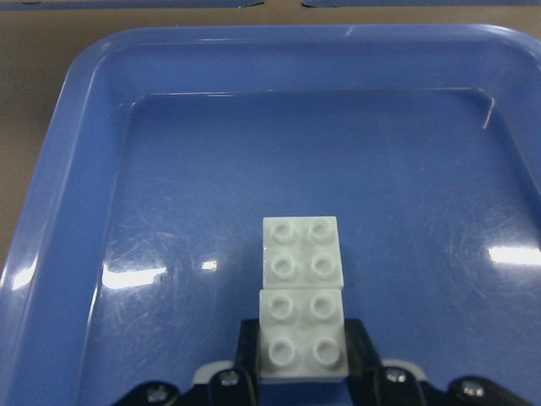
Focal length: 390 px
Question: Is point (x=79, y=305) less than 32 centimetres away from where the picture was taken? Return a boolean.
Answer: True

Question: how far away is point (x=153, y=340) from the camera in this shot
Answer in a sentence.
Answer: The depth of point (x=153, y=340) is 16.1 centimetres.

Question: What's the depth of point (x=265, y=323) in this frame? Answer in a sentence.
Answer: The scene depth at point (x=265, y=323) is 14.5 centimetres.

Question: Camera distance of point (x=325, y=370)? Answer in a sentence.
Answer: The distance between the lens and point (x=325, y=370) is 13.7 centimetres.

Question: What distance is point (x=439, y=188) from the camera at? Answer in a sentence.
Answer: Point (x=439, y=188) lies at roughly 20.3 centimetres from the camera.

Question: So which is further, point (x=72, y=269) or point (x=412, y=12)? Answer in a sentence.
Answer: When point (x=72, y=269) and point (x=412, y=12) are compared by camera distance, the farther is point (x=412, y=12).

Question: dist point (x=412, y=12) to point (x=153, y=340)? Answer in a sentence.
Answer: In the real scene, point (x=412, y=12) and point (x=153, y=340) are separated by 28.1 centimetres, point to point.

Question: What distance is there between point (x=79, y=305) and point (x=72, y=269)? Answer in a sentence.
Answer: Measured in 3D, the distance from point (x=79, y=305) to point (x=72, y=269) is 1.5 centimetres.

